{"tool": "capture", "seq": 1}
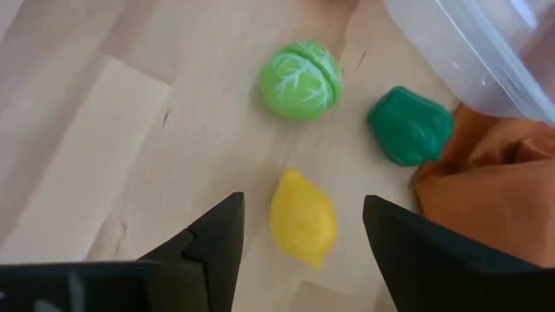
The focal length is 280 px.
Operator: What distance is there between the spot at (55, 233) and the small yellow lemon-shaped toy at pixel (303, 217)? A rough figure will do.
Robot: about 15 cm
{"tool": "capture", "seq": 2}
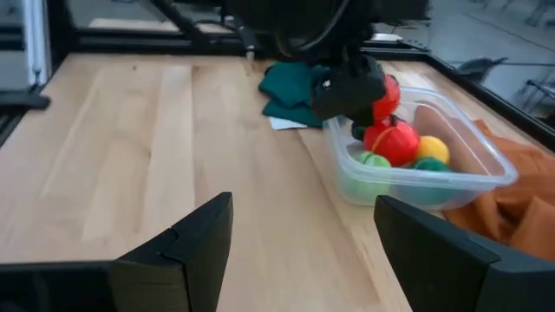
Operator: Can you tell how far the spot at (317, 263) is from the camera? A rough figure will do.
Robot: about 24 cm
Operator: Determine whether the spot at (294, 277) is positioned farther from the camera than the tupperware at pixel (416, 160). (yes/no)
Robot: no
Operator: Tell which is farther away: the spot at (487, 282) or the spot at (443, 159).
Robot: the spot at (443, 159)
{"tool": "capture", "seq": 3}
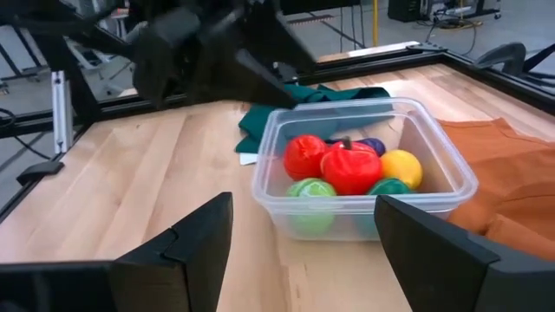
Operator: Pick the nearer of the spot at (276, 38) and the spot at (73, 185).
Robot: the spot at (276, 38)
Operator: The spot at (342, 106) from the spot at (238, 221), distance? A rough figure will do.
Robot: about 17 cm
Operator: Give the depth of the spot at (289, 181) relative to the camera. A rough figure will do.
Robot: about 33 cm
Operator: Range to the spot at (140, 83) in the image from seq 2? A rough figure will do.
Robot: about 43 cm
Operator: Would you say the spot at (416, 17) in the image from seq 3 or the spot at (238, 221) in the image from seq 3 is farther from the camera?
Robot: the spot at (416, 17) in the image from seq 3
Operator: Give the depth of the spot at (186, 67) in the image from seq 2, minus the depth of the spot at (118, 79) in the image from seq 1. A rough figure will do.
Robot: 31 cm
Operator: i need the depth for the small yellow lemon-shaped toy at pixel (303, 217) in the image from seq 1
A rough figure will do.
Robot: about 17 cm
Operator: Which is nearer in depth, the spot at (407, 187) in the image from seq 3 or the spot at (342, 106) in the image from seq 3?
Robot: the spot at (407, 187) in the image from seq 3
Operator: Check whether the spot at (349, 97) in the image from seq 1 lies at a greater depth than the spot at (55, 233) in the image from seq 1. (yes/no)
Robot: yes
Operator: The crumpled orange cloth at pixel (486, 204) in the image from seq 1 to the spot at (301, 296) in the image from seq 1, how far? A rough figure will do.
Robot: about 14 cm
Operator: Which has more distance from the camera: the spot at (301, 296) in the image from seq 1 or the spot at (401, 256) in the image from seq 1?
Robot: the spot at (301, 296) in the image from seq 1
